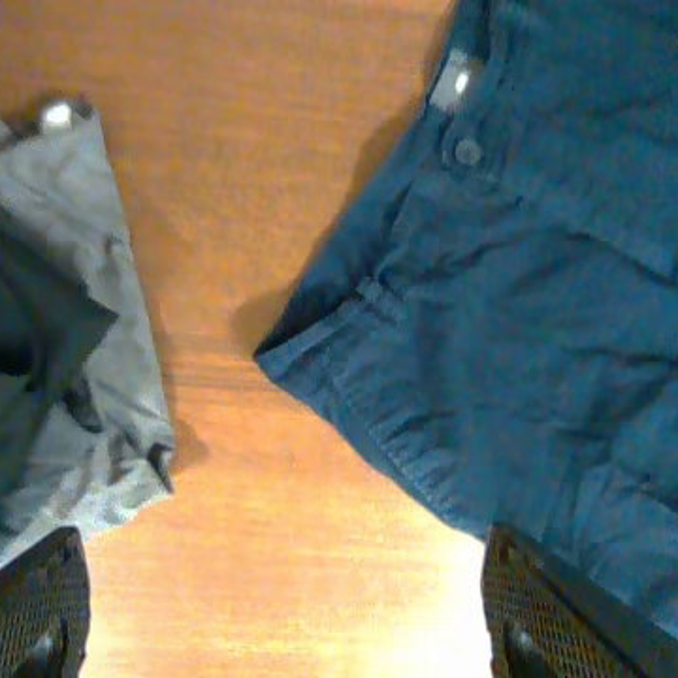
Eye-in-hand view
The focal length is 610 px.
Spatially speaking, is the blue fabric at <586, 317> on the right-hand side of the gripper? yep
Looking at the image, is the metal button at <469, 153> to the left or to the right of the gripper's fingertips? right
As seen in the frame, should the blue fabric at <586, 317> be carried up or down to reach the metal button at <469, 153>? up
